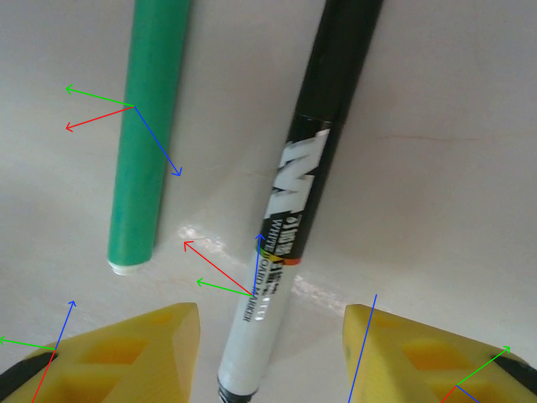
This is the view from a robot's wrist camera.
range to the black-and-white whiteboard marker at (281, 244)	3.9 inches
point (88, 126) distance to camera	4.7 inches
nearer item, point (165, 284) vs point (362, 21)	Point (362, 21)
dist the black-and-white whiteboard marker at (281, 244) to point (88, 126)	3.2 inches
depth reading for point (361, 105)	3.9 inches
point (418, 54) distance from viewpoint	3.6 inches
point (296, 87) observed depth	4.0 inches
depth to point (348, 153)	4.1 inches
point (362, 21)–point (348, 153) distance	1.4 inches
